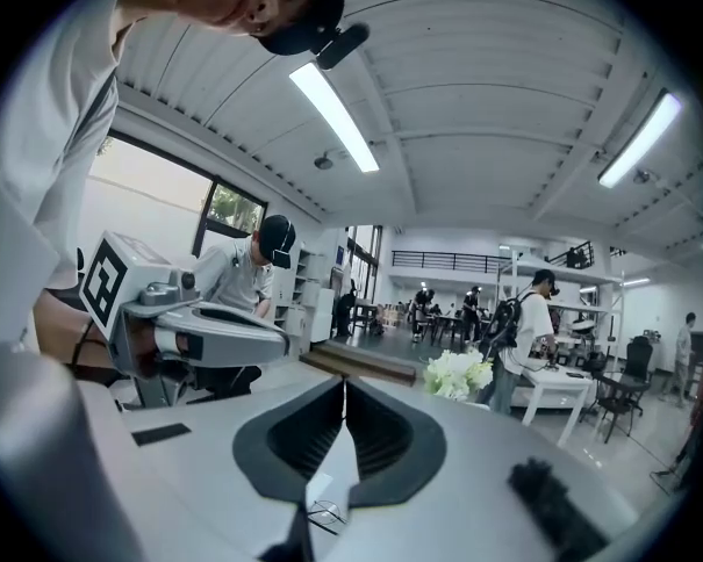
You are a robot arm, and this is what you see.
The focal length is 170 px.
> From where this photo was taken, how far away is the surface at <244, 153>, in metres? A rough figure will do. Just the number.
1.85
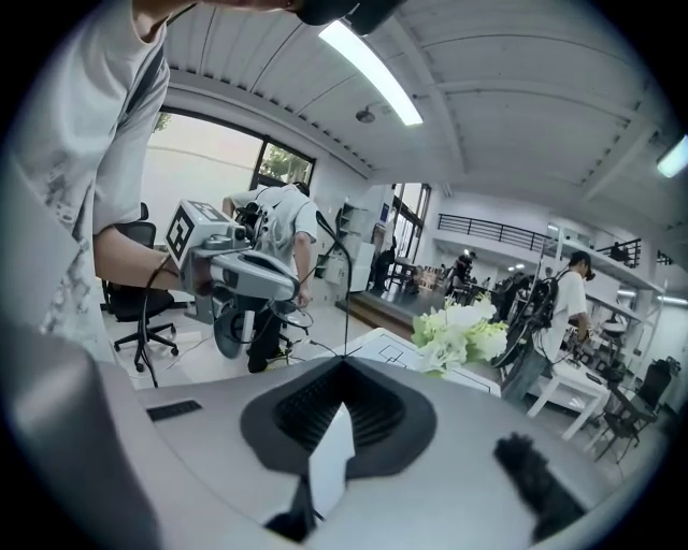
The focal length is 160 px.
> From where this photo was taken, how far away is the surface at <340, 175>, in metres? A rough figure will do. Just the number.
2.74
